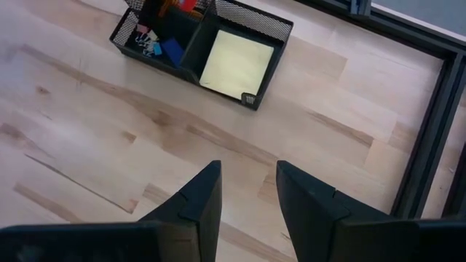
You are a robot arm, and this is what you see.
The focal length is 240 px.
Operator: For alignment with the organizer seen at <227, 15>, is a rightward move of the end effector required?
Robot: no
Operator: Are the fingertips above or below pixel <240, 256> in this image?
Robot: above
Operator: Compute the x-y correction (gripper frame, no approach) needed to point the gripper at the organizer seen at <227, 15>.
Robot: 17 millimetres to the left; 88 millimetres up
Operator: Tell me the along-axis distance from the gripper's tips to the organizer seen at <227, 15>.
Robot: about 260 millimetres
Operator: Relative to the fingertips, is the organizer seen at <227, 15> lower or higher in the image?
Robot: higher
